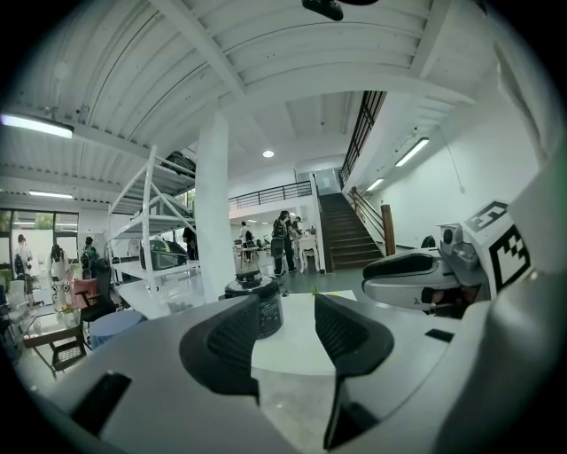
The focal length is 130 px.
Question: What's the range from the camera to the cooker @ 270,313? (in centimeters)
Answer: 48.3 cm

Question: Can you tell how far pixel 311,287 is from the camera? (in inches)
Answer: 85.0 in

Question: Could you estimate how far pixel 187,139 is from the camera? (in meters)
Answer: 1.391 m

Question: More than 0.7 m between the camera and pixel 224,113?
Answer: Yep

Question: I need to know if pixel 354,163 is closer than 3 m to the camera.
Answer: Nope

